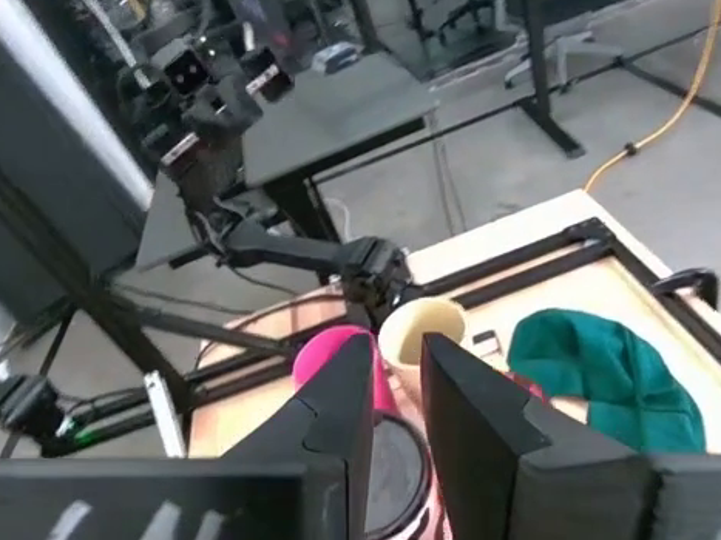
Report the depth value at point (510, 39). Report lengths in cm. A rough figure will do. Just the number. 346
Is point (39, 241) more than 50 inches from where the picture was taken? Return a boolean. false
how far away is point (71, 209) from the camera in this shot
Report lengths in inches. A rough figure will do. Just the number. 113
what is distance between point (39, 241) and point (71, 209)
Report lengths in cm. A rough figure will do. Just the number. 262
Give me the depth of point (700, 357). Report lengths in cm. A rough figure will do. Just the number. 61
